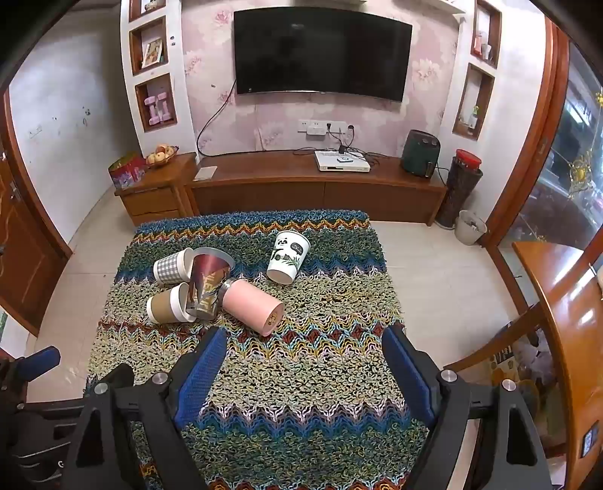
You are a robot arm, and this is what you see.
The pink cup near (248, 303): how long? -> Best guess, 11.5 cm.
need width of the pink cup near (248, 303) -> 6.1 cm
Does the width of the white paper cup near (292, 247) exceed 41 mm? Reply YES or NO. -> YES
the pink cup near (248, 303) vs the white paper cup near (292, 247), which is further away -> That's the white paper cup.
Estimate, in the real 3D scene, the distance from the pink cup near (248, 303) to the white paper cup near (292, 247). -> Close to 13.6 cm.
